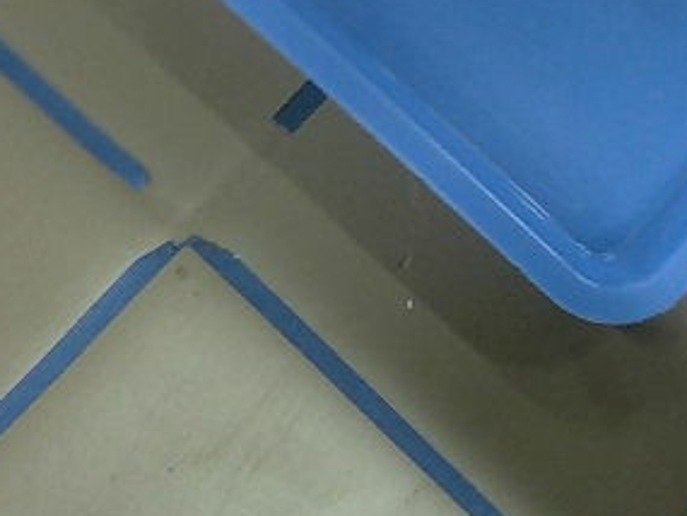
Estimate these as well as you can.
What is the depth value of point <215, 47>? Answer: 45.1 cm
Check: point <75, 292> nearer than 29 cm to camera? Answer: nope
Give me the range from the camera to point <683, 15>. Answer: 44.6 cm
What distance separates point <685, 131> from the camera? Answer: 45.1 cm
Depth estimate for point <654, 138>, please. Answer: 45.1 cm
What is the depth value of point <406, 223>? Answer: 45.8 cm
